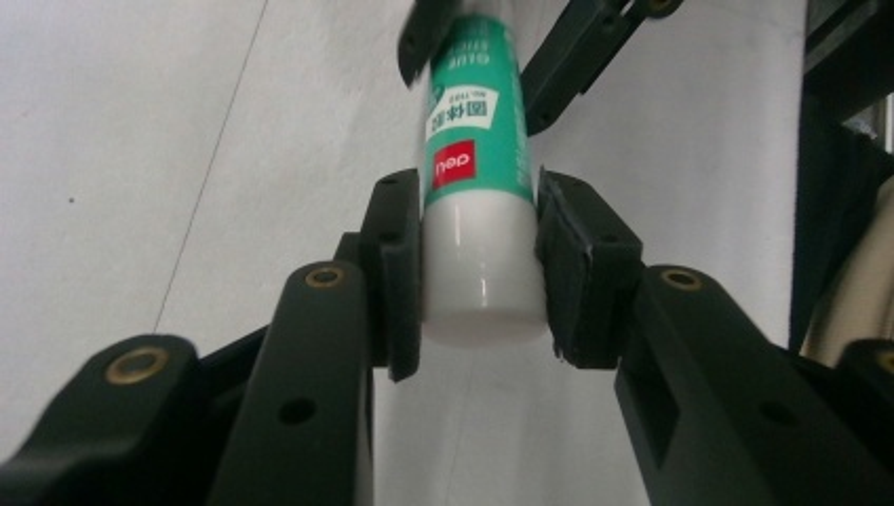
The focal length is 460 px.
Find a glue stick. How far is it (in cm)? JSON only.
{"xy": [481, 273], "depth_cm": 7.3}
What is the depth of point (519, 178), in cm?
8.2
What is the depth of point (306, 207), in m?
0.141
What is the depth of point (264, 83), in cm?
14.6
